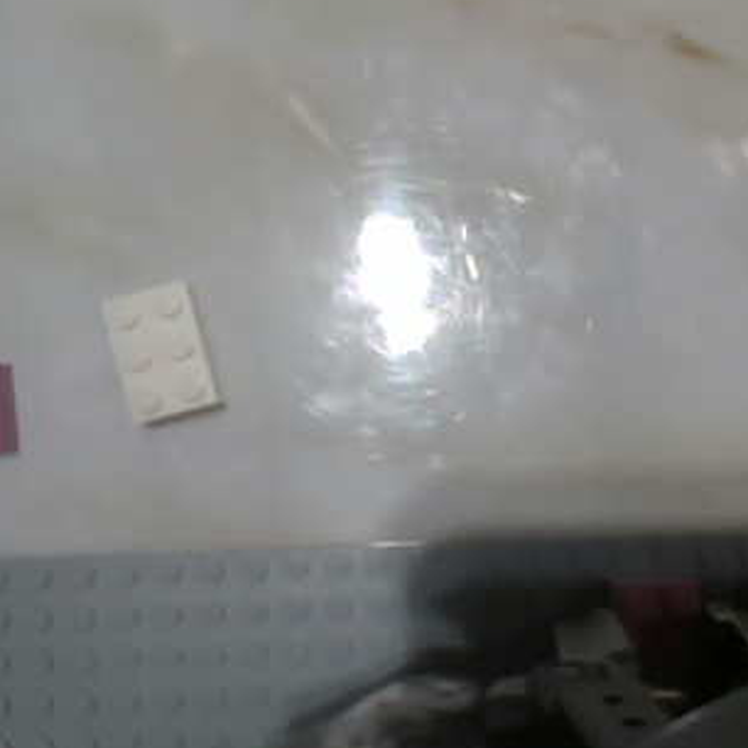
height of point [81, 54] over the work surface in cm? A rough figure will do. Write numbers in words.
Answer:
zero centimetres
